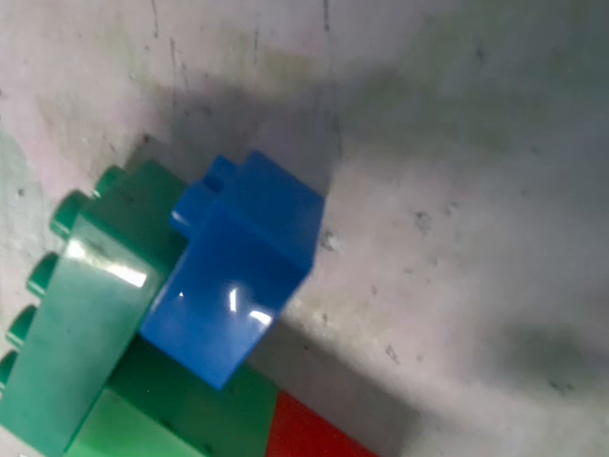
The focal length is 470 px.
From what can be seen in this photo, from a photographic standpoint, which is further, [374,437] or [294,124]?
[374,437]

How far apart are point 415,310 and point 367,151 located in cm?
3.8

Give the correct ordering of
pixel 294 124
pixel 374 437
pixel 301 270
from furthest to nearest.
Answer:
pixel 374 437, pixel 294 124, pixel 301 270

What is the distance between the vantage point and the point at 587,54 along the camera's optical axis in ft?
0.31

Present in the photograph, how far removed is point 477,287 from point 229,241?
0.201 ft

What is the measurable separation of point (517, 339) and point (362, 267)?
0.04 m

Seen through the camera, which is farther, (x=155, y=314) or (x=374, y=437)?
(x=374, y=437)

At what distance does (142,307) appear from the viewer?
85mm

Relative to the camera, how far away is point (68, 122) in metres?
0.11

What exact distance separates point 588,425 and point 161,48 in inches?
5.01

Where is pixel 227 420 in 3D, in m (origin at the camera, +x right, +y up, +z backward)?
(-0.019, -0.043, -0.110)

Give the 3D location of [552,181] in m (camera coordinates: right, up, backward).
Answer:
(0.047, 0.008, -0.103)

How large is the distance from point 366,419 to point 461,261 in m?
0.05

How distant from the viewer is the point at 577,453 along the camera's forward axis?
128mm

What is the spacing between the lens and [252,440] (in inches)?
4.37

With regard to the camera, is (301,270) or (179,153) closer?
(301,270)

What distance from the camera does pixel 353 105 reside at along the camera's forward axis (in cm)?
10.0

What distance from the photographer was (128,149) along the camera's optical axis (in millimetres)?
107

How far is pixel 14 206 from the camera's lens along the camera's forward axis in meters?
0.12

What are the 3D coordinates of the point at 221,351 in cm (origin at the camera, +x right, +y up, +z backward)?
(-1.6, -2.2, -8.6)

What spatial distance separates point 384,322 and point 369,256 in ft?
0.06

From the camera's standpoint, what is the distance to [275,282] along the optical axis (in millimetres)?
81

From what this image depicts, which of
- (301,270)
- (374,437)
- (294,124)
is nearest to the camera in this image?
(301,270)
